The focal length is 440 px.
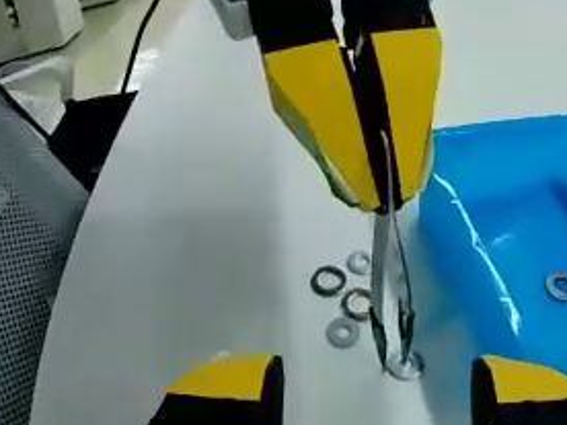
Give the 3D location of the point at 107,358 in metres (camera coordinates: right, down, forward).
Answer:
(-0.092, 0.074, 0.201)

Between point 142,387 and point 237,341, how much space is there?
0.172ft

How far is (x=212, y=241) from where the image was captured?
0.253 metres

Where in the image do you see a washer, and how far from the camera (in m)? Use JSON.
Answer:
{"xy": [401, 368], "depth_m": 0.179}

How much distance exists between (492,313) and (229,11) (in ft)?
0.466

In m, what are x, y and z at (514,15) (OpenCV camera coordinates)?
(0.306, -0.269, 0.485)

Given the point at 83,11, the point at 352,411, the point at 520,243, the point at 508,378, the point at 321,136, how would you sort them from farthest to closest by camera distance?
the point at 83,11 → the point at 520,243 → the point at 352,411 → the point at 321,136 → the point at 508,378

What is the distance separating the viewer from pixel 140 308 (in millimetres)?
222

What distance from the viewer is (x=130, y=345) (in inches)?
8.11

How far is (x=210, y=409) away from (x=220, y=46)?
45.0 cm

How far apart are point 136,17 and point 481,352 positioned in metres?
3.591

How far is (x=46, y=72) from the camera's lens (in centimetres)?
89.5

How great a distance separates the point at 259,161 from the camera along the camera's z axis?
303 millimetres

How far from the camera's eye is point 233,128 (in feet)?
1.113

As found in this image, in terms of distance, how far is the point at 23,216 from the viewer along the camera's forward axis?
25.7 centimetres

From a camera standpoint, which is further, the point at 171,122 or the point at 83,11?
the point at 83,11

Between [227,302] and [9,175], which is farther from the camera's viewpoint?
[9,175]

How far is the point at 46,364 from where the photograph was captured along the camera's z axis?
0.200 meters
